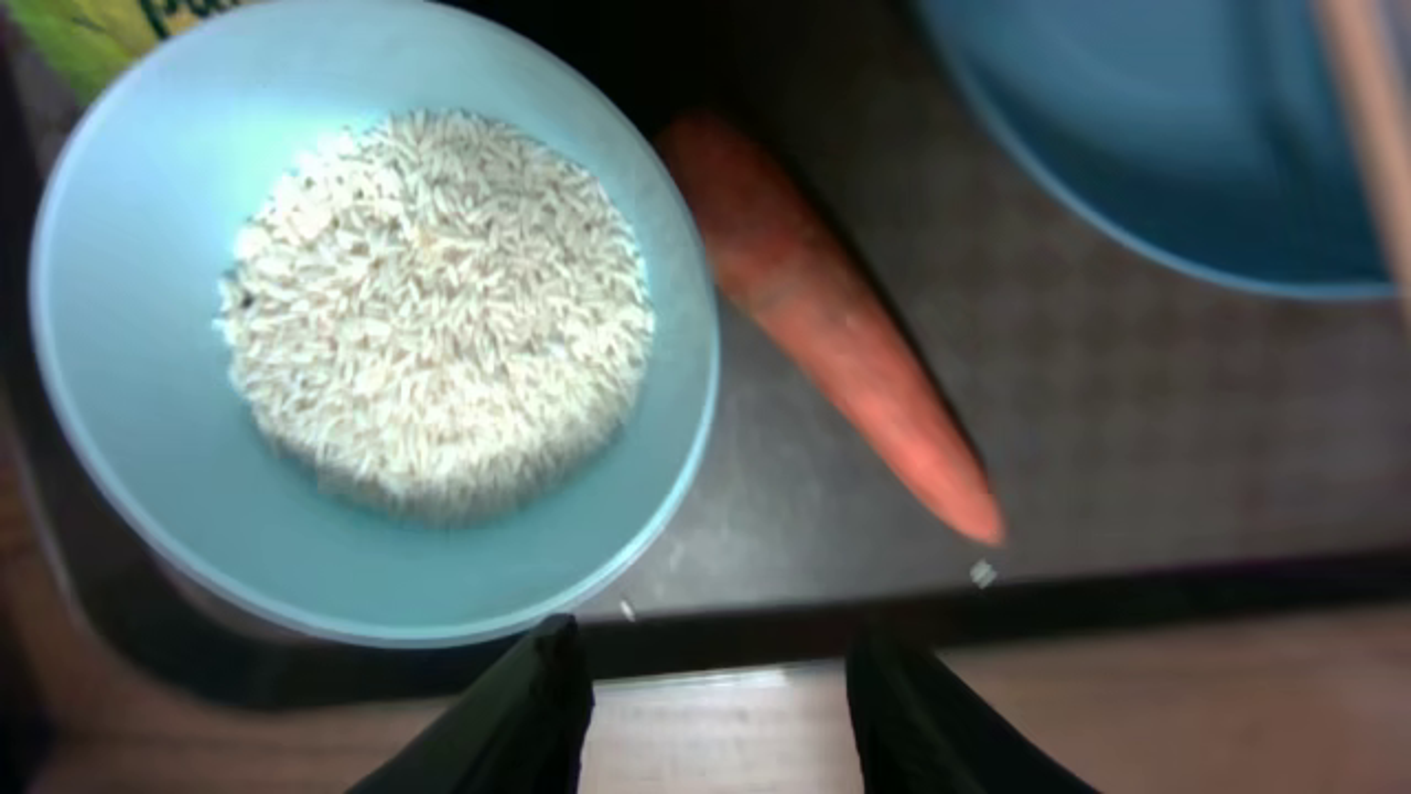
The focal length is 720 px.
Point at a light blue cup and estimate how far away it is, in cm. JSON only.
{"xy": [296, 67], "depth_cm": 13.3}
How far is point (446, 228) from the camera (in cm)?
15.8
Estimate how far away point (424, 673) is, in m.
0.192
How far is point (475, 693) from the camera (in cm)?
7.2
